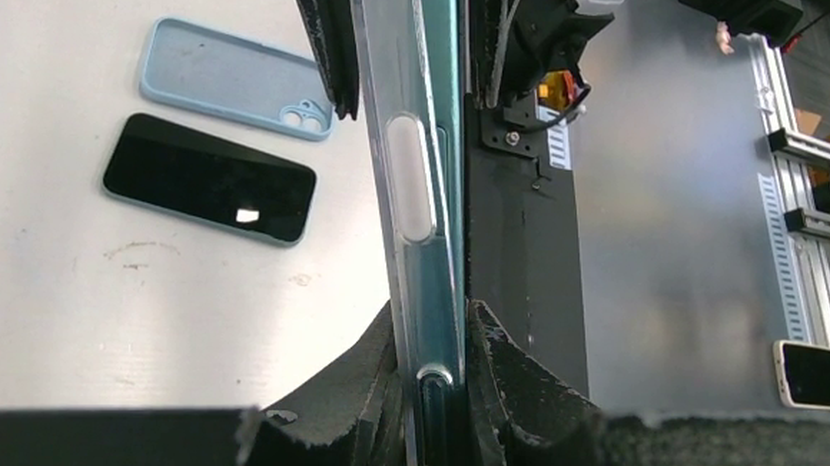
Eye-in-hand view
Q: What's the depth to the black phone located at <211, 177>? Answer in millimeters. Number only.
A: 427
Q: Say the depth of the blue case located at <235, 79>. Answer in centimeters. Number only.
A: 45.7
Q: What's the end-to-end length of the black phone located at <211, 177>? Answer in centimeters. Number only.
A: 14.4
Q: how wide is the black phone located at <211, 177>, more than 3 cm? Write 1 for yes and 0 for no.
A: 1
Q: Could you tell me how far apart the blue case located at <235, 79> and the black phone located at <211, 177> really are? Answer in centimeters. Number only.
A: 9.0
